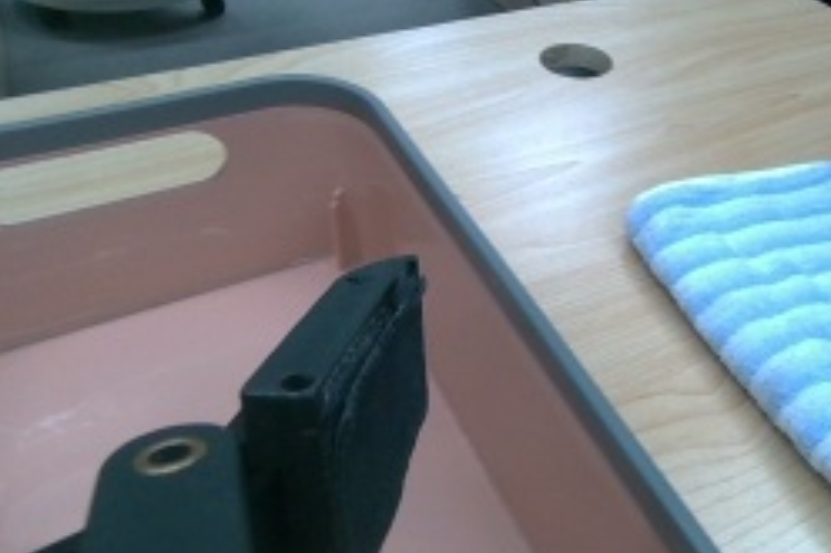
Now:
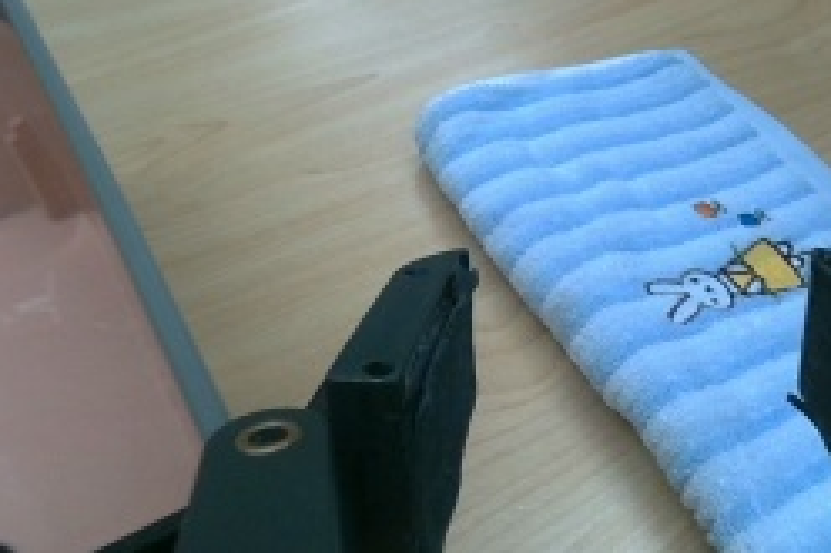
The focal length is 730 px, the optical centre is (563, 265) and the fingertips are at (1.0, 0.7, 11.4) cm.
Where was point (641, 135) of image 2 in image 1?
[818, 237]
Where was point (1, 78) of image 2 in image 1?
[348, 160]
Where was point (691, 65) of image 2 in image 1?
out of view
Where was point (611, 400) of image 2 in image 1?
[818, 462]
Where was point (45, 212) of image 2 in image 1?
[336, 262]
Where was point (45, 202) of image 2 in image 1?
[339, 254]
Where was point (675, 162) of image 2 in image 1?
out of view
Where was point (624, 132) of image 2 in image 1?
[804, 233]
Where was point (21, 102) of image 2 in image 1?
[361, 177]
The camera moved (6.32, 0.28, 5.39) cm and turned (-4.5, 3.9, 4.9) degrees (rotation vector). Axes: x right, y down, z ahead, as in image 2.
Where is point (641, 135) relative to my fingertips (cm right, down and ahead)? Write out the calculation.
Same point in image 1: (818, 237)
Lens distortion: small
With the camera's turn undone = (818, 237) rotated by (4.5, -3.9, -4.9) degrees = (759, 161)
Shift in x = 759 - 641 = 118 px
Pixels from centre = 759 - 563 = 196 px
Depth = (focal length × move right - pixels from centre × move ahead) / shift = (730 × 6.32 - 196 × 5.39) / 118 = (4613.6 - 1056.44) / 118 = 3557.16 / 118 = 30.1 cm
Right of the camera = (x - centre x) × depth / focal length = (641 - 563) × 30.1 / 730 = 3.2 cm
Down from the camera = (y - centre y) × depth / focal length = (135 - 265) × 30.1 / 730 = -5.4 cm
From the fingertips = (right, down, depth) - fingertips = (3.2, -5.4, 30.1) - (1.0, 0.7, 11.4) = (2.2, -6.1, 18.7) cm
Would the fingertips close on that exact spot? no
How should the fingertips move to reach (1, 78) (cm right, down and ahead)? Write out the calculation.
Same point in image 1: (348, 160)
Lens distortion: small
With the camera's turn undone = (348, 160) rotated by (4.5, -3.9, -4.9) degrees = (278, 119)
Shift in x = 278 - 1 = 277 px
Pixels from centre = 278 - 563 = -285 px
Depth = (focal length × move right - pixels from centre × move ahead) / shift = (730 × 6.32 - (-285) × 5.39) / 277 = (4613.6 - (-1536.15)) / 277 = 6149.75 / 277 = 22.2 cm
Right of the camera ≈ -17.3 cm
Down from the camera ≈ -5.7 cm
From the fingertips = (right, down, depth) - fingertips = (-17.3, -5.7, 22.2) - (1.0, 0.7, 11.4) = (-18.3, -6.4, 10.8) cm
Would the fingertips close on that exact spot? no
